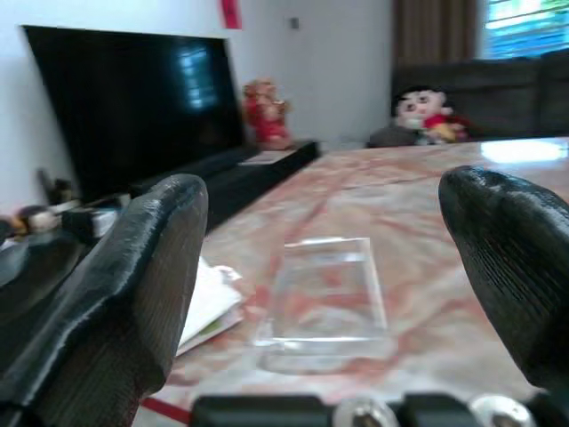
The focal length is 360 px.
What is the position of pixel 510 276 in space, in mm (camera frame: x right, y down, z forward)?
(45, 14, 71)

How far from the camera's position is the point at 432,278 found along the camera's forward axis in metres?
0.364

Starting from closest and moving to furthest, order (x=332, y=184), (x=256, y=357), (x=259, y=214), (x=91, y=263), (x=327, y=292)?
1. (x=91, y=263)
2. (x=256, y=357)
3. (x=327, y=292)
4. (x=259, y=214)
5. (x=332, y=184)

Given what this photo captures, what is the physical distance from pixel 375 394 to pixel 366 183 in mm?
501

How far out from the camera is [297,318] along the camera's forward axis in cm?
33.7

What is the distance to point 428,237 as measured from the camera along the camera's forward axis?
1.460ft

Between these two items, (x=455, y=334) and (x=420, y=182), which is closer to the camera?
(x=455, y=334)

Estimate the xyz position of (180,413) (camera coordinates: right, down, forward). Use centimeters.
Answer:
(-7.3, 15.0, 25.8)

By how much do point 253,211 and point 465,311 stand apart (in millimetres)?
408

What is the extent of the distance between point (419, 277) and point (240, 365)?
0.658 feet

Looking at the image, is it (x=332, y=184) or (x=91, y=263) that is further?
(x=332, y=184)

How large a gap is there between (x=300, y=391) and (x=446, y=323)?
0.451 ft

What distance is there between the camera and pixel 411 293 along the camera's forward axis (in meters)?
0.347

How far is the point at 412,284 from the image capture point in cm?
36.1

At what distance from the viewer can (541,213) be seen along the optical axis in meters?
0.065

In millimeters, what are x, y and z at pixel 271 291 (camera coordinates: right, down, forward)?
(-12, 92, 385)

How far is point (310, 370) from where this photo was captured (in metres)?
0.274

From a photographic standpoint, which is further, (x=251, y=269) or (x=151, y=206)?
(x=251, y=269)

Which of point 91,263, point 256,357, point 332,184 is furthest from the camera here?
point 332,184

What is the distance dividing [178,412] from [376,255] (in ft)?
0.869

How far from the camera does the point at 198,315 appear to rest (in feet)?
1.080

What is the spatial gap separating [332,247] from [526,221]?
39.6cm

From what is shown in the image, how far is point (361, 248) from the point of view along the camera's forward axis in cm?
44.4
